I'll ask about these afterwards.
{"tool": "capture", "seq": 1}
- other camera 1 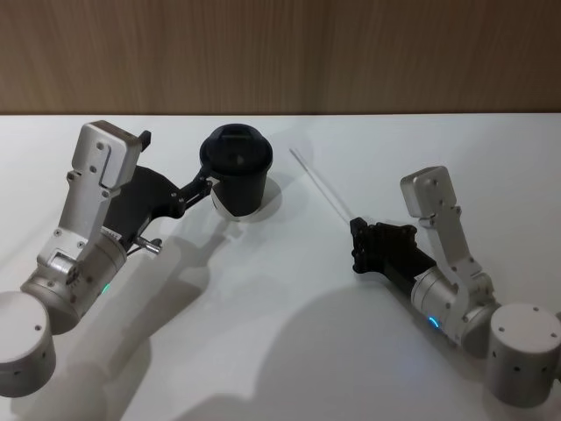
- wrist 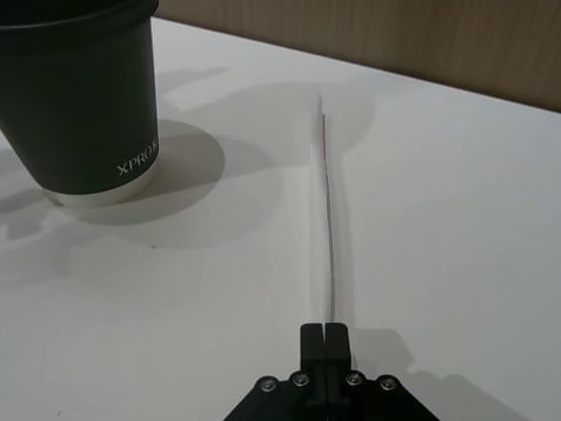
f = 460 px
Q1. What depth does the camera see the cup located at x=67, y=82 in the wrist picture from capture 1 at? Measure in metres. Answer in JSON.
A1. {"answer_m": 0.178}

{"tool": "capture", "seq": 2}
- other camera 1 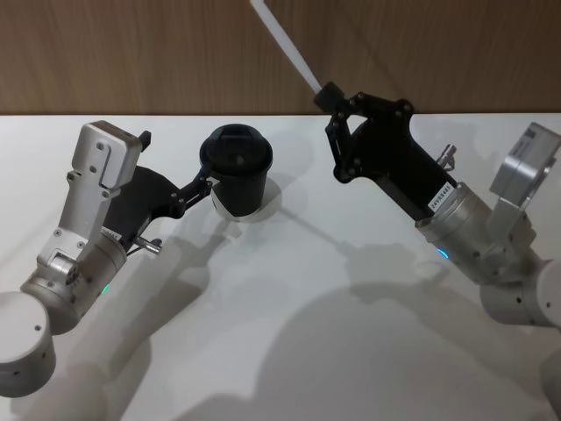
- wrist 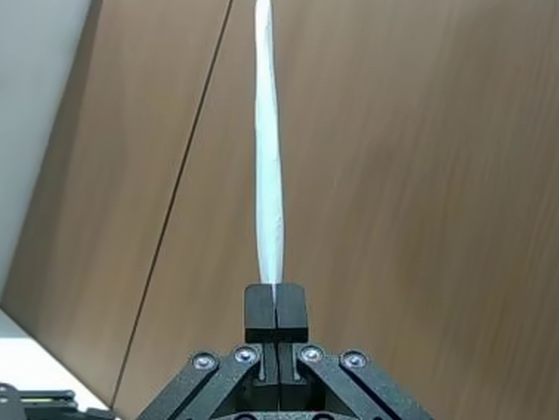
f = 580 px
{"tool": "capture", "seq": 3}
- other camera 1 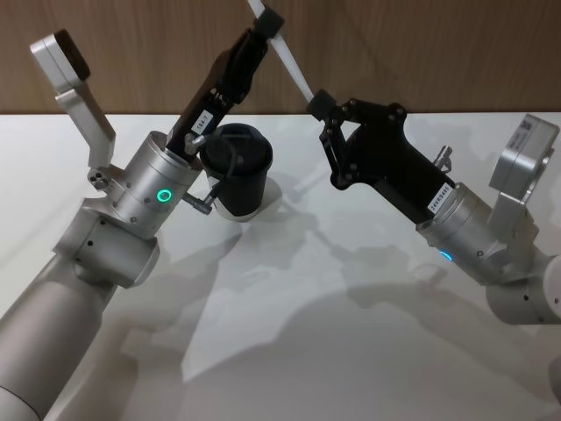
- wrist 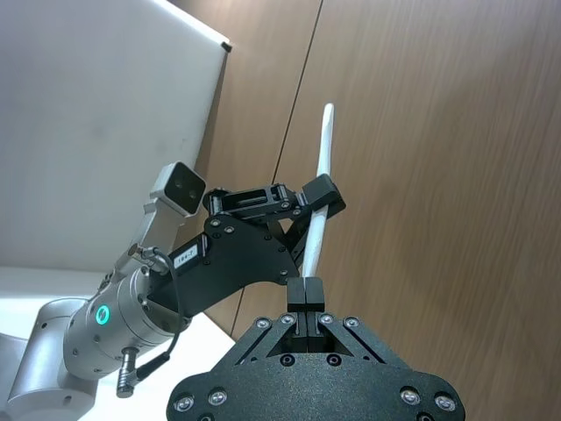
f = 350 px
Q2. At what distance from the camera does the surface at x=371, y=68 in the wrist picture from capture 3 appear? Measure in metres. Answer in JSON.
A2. {"answer_m": 0.581}

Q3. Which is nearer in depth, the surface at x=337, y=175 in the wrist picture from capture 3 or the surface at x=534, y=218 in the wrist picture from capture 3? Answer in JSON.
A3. {"answer": "surface at x=534, y=218 in the wrist picture from capture 3"}

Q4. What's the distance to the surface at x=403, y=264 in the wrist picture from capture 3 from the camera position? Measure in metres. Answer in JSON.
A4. {"answer_m": 0.486}

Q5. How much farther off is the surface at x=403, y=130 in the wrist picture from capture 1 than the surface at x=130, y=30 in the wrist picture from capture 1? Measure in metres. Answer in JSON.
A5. {"answer_m": 0.103}

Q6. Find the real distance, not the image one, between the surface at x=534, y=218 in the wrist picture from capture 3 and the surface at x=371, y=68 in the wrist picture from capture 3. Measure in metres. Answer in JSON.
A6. {"answer_m": 0.346}

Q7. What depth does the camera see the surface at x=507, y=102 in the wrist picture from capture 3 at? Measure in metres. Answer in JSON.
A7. {"answer_m": 0.411}

